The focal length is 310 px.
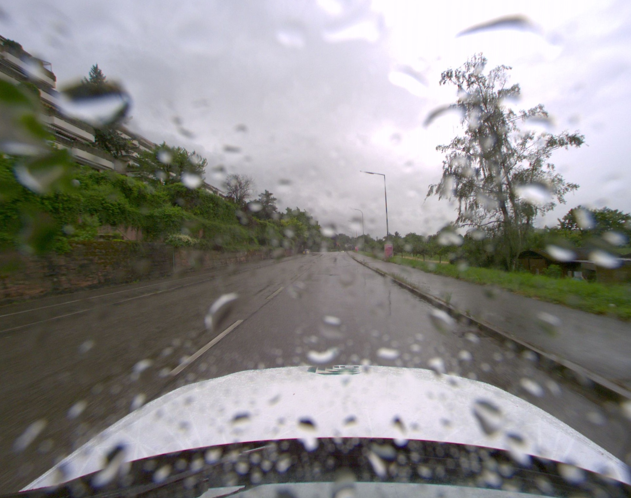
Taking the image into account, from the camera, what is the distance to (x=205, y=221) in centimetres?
2595

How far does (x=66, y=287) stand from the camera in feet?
37.4

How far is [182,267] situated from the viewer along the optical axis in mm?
20084

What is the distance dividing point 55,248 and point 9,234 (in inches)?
53.7

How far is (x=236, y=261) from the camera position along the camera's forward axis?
30.6 metres

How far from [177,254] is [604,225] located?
114ft

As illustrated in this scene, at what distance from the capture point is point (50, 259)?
36.3ft

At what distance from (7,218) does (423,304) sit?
42.9ft

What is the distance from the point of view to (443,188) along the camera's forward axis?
2280cm

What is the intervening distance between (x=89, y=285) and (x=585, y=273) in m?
27.3

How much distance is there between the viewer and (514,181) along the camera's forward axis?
1933 centimetres

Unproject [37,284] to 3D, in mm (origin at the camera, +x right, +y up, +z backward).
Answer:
(-8795, -1094, -10388)

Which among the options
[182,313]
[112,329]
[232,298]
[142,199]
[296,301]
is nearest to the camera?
[112,329]

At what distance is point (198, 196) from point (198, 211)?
47.0 inches

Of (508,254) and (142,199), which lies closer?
(508,254)

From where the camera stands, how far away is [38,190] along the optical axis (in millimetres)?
11255

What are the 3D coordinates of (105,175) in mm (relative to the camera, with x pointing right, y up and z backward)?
(-11785, 4097, -18183)

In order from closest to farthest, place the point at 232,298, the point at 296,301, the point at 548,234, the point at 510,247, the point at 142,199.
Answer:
the point at 296,301 → the point at 232,298 → the point at 510,247 → the point at 142,199 → the point at 548,234

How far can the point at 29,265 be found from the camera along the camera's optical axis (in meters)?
10.3

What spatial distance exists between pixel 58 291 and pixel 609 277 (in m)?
22.2

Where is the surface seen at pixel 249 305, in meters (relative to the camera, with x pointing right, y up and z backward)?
(-1.83, -1.55, -8.87)

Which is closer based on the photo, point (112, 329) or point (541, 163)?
point (112, 329)

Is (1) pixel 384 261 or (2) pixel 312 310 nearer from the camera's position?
(2) pixel 312 310
